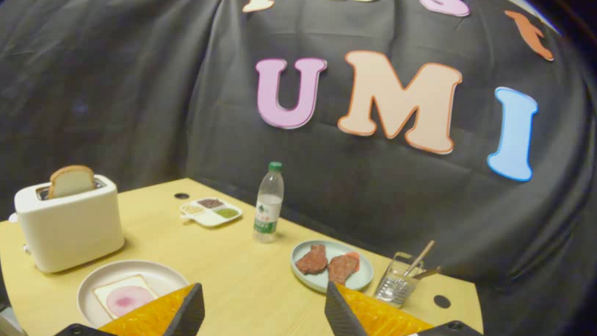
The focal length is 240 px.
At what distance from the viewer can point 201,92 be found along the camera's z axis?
101.1cm

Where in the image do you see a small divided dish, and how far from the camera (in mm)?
[211,212], 671 mm

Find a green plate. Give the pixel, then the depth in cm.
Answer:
[307, 279], 43.8 cm

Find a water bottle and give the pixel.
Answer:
(269,203)

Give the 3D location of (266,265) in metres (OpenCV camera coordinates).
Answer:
(-0.070, 0.251, 0.500)

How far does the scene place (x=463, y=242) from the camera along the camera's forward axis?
573 millimetres

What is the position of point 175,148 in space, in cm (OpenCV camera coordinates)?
(-58.9, -12.0, 105.3)

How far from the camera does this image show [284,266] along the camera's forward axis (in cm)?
50.6

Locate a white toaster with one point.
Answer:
(68, 224)

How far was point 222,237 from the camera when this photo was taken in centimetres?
57.6

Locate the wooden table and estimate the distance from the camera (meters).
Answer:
(250, 296), 0.388 meters

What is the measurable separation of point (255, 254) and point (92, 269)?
15.09 inches

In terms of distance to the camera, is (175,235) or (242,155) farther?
(242,155)

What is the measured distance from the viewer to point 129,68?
769mm

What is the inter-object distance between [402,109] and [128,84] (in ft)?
3.467

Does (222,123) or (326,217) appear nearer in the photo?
(326,217)

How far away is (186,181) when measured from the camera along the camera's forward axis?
931 millimetres

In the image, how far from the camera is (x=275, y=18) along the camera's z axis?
827 mm

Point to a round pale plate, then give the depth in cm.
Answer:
[88,298], 21.6 cm

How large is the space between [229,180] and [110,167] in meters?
0.550

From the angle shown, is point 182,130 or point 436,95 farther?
point 182,130

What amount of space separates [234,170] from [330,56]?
2.075 ft

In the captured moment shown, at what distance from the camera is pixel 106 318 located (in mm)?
205
